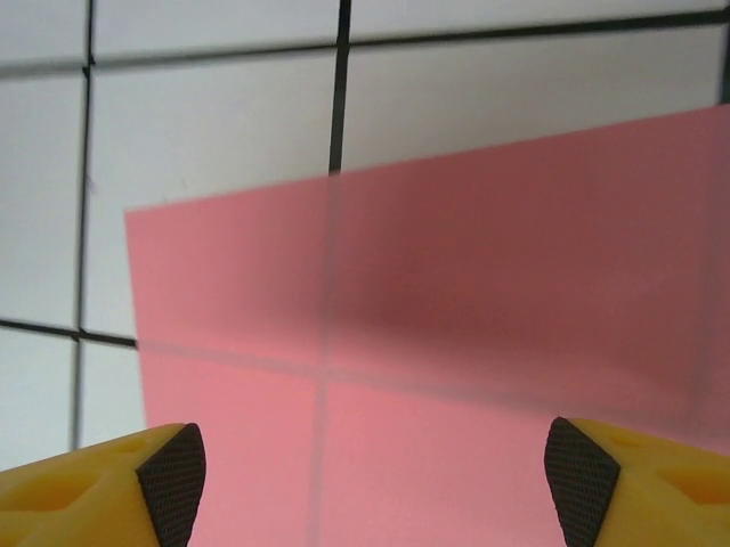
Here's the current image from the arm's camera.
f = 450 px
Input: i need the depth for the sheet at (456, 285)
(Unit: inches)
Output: 5.0in
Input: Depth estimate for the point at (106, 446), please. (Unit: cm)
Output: 7.9cm
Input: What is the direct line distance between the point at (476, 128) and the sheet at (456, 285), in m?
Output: 0.044m
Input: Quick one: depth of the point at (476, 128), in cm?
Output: 12.4cm
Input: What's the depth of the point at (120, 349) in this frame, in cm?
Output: 16.3cm
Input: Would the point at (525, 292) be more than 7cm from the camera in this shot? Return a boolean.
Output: true
